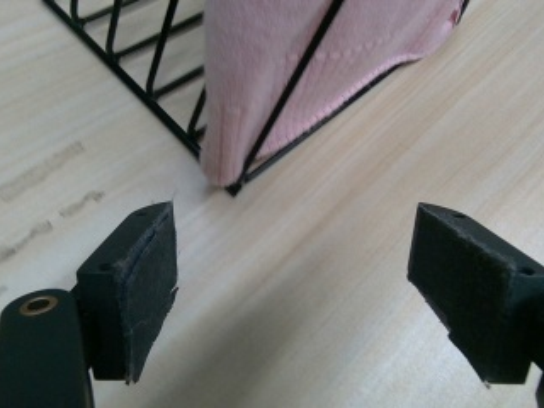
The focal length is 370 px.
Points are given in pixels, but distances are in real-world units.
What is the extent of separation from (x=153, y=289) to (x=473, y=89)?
0.691 ft

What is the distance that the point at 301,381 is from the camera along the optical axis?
0.440 ft

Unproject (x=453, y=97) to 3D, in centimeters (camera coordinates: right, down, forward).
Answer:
(10.1, -5.9, 20.8)

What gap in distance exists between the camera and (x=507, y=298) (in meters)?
0.07

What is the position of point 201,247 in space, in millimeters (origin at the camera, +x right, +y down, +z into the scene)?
(-29, 18, 151)

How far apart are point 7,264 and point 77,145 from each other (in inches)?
2.27

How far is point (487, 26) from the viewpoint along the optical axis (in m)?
0.24

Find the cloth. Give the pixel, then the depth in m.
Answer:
[264, 48], 0.100 m

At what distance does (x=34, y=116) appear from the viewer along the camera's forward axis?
0.17 meters

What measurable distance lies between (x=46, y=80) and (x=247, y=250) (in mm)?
131

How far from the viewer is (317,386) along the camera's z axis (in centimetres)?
13.4

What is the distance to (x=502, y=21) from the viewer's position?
0.24 meters

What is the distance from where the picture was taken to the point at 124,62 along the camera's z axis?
18.8 centimetres

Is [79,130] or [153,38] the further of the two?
[153,38]

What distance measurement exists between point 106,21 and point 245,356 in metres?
0.19

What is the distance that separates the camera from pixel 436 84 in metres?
0.21

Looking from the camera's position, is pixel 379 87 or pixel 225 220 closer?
pixel 225 220

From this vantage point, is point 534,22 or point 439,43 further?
point 534,22
